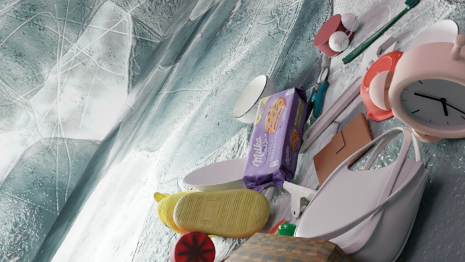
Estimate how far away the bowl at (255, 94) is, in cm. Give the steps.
Edge pixels: (269, 77), (238, 120)
Physical size across the view ~ 11.9 cm
Size in the image = sqrt((269 - 238)**2 + (120 - 77)**2) = 53 px
Focal length ~ 620 px
Depth = focal length * physical size / size in the image = 620 * 11.9 / 53 = 139.2 cm
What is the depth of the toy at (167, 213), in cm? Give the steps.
Edge pixels: (154, 192), (199, 192)
Physical size across the view ~ 9.2 cm
Size in the image = 199 - 154 = 45 px
Depth = focal length * physical size / size in the image = 620 * 9.2 / 45 = 126.8 cm
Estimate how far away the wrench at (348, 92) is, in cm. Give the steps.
Edge pixels: (395, 37), (300, 149)
Physical size across the view ~ 26.8 cm
Size in the image = sqrt((395 - 300)**2 + (149 - 37)**2) = 147 px
Depth = focal length * physical size / size in the image = 620 * 26.8 / 147 = 113.0 cm
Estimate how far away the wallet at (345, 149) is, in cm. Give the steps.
Edge pixels: (315, 170), (368, 123)
Physical size across the view ~ 11.7 cm
Size in the image = sqrt((368 - 315)**2 + (170 - 123)**2) = 71 px
Depth = focal length * physical size / size in the image = 620 * 11.7 / 71 = 102.2 cm
